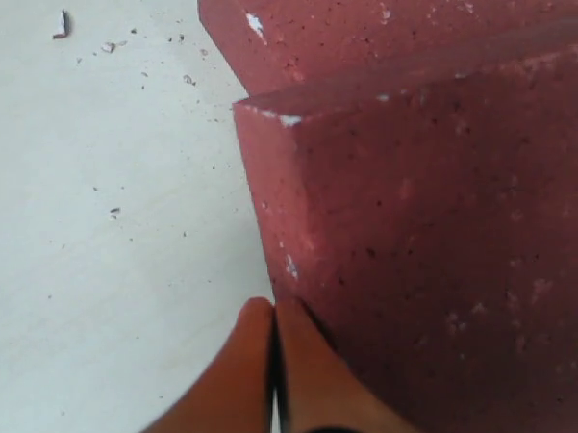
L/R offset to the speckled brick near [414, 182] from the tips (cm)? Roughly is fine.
3 centimeters to the right.
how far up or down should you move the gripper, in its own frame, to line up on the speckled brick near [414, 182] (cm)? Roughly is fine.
4 centimeters up.
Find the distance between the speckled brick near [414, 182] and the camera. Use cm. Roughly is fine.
10 centimeters.
